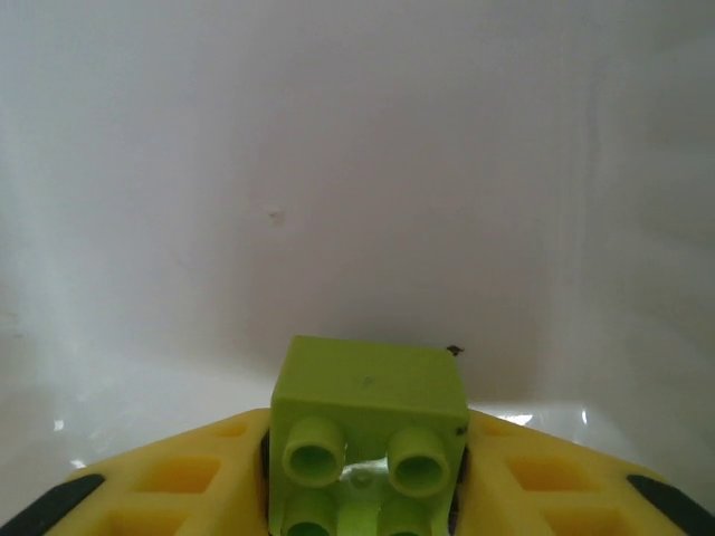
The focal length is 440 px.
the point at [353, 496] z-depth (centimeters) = 7.6
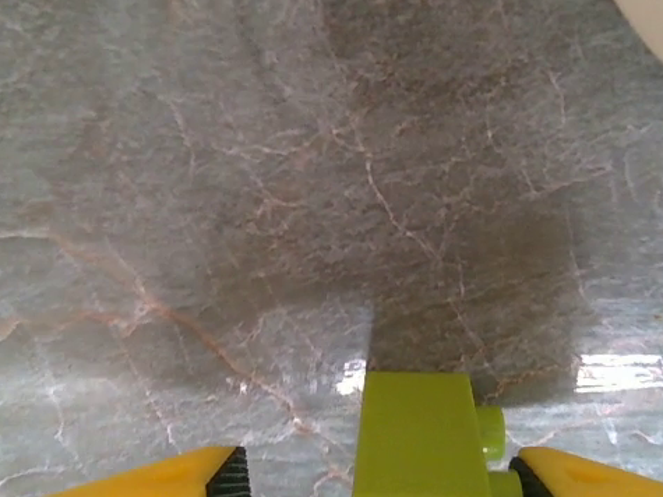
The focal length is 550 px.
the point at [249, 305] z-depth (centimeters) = 9.9
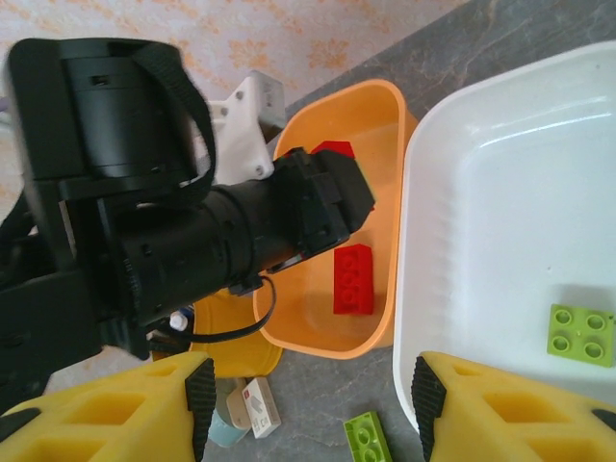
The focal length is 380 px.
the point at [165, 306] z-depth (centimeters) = 16.7
